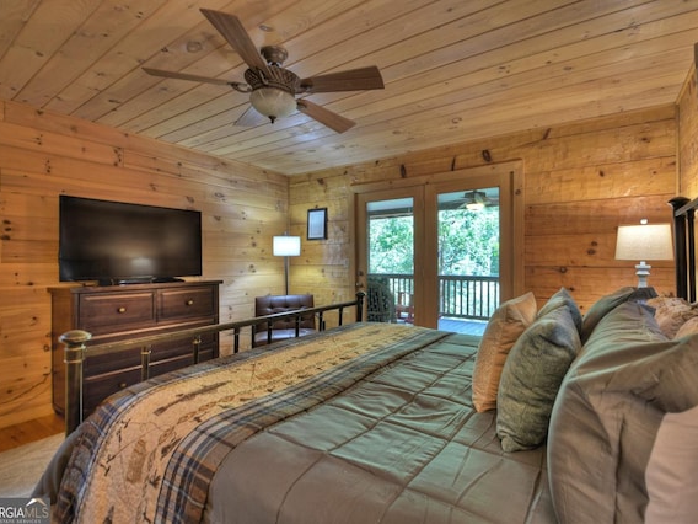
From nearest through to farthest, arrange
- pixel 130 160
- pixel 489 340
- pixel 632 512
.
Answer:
1. pixel 632 512
2. pixel 489 340
3. pixel 130 160

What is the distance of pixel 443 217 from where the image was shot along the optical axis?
12.2ft

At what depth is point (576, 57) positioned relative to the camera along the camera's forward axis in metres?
2.02

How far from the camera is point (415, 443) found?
1013 mm

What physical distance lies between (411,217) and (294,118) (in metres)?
1.63

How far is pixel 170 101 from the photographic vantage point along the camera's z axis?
8.86 ft

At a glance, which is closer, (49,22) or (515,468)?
(515,468)

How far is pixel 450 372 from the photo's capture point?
5.21ft

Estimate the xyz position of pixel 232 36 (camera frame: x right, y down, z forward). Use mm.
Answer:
(-474, -927, 1521)

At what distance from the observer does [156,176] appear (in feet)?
11.9

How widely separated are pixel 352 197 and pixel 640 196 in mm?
2759

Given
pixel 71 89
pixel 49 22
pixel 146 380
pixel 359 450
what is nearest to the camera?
pixel 359 450

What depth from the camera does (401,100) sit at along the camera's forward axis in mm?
2612

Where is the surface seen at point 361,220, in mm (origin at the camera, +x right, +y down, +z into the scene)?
(161, -488, 4310)

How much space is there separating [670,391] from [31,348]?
381 cm

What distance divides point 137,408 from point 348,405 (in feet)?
2.26

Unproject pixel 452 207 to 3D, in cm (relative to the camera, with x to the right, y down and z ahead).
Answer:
(106, -56, 367)

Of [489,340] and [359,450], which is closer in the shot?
[359,450]

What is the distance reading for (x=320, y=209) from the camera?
4.62 meters

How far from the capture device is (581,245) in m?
2.97

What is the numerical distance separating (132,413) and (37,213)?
2593 mm

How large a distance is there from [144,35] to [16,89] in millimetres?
1400

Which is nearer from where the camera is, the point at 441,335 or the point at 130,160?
the point at 441,335
